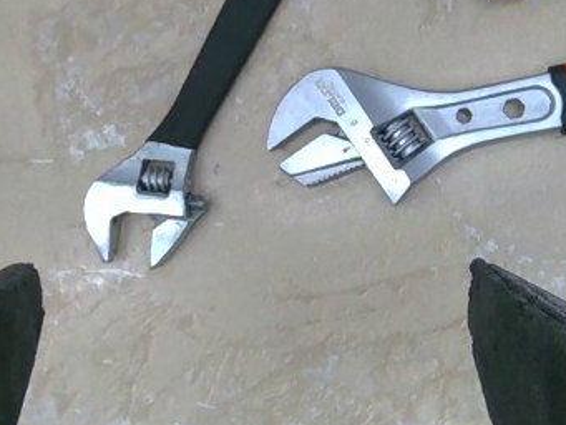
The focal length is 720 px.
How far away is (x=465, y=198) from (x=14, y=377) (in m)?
0.229

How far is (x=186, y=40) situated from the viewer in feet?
1.101

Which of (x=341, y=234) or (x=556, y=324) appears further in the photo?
(x=341, y=234)

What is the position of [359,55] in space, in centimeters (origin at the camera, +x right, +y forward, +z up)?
(3.4, 32.3, 7.1)

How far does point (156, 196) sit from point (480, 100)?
0.148 m

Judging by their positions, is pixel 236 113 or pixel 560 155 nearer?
pixel 560 155

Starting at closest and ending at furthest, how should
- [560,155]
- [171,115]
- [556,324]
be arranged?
[556,324], [560,155], [171,115]

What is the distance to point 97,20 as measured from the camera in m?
0.343

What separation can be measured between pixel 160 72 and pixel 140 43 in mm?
17

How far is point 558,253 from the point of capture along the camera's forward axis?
312 mm

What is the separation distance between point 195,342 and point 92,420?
0.208 ft

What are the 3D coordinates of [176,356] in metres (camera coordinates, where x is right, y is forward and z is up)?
(-0.050, 0.339, -0.066)

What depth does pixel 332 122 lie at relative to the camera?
1.023 feet

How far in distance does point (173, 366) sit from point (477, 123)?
0.574 feet

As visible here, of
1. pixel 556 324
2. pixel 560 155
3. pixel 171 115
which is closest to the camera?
pixel 556 324

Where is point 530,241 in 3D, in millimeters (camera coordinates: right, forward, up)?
(105, 313, -12)

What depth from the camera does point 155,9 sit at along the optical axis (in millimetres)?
338

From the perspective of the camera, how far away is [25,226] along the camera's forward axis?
35.0 cm

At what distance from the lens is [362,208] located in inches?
12.75

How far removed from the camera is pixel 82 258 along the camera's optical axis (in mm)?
345

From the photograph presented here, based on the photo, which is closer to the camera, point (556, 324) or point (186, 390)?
point (556, 324)

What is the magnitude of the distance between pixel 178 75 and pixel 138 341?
0.414 feet

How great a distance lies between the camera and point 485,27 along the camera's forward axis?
1.031ft
